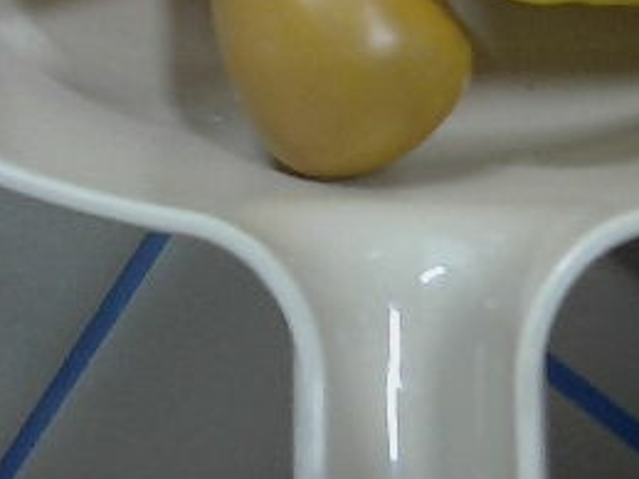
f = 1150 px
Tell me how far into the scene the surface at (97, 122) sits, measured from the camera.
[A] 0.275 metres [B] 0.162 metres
[B] 0.162 metres

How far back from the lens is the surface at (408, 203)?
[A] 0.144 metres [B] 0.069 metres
[A] 0.144 metres

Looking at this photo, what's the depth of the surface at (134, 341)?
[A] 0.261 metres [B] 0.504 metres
[B] 0.504 metres

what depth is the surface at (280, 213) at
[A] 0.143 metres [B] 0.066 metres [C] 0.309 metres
[A] 0.143 metres

